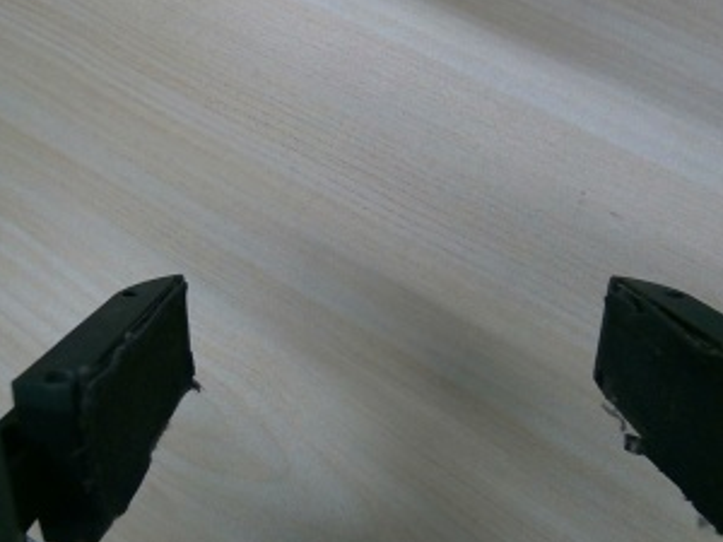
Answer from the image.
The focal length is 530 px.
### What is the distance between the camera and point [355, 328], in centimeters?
15.3 centimeters.

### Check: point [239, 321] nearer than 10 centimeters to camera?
No.

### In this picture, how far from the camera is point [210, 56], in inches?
6.6 inches.

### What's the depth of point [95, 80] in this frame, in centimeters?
17.3 centimeters.

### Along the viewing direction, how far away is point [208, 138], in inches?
6.5 inches.

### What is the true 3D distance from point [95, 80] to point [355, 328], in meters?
0.121 meters.

